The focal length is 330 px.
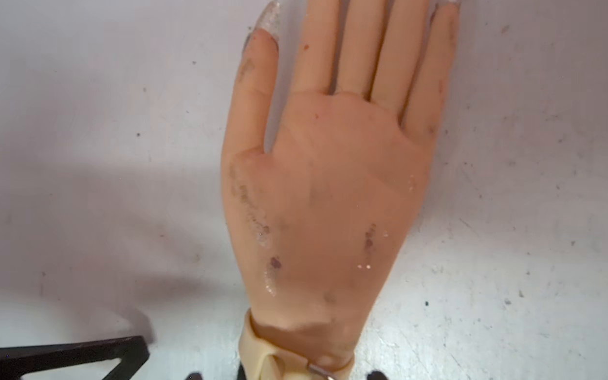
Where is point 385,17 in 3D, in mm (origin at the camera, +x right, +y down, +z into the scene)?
(35, -69, 144)

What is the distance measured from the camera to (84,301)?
8.33 inches

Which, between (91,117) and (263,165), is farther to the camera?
(91,117)

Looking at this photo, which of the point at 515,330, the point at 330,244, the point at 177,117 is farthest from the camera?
the point at 177,117

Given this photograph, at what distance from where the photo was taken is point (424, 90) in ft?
0.449

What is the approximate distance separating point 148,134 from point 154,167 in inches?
0.71

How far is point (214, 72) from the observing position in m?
0.180

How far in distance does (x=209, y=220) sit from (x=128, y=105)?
3.20 inches

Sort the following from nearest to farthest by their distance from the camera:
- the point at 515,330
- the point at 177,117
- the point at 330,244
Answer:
the point at 330,244, the point at 515,330, the point at 177,117

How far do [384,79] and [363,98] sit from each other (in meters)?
0.011

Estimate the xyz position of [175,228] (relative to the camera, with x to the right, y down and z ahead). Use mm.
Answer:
(-76, 22, 191)

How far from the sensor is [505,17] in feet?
0.482

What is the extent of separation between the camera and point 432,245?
15.8cm

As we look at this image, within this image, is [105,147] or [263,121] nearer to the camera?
[263,121]

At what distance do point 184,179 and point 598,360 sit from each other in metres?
0.215

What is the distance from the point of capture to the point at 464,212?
6.04 inches

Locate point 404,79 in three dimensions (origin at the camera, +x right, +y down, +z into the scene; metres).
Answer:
(0.041, -0.042, 0.137)

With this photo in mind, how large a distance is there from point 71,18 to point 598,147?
0.287 m

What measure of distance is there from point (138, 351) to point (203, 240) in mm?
77

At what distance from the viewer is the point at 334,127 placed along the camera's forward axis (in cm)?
13.4

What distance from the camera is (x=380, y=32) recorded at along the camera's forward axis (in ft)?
0.466

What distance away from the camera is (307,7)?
14.3 cm

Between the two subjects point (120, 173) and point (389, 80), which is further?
point (120, 173)
